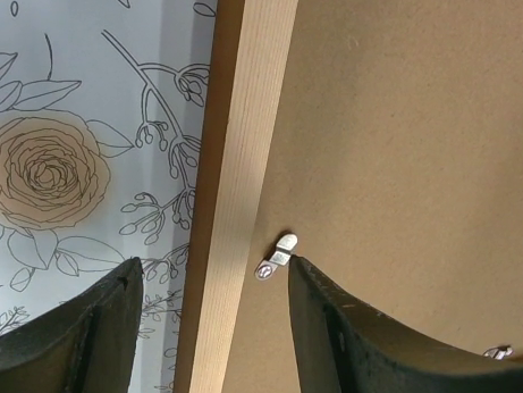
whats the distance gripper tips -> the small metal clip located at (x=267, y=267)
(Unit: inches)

1.3 inches

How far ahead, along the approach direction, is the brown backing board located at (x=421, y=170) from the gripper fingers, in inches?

1.8 inches

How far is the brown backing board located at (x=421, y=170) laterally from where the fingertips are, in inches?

3.2 inches to the right

